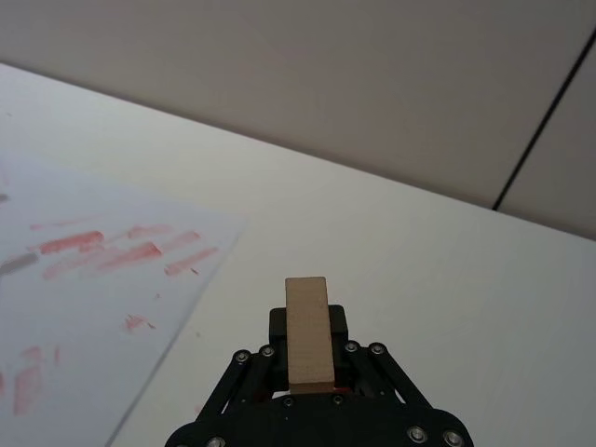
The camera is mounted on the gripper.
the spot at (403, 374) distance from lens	5.1 inches
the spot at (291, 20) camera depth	13.4 inches
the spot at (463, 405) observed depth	8.8 inches
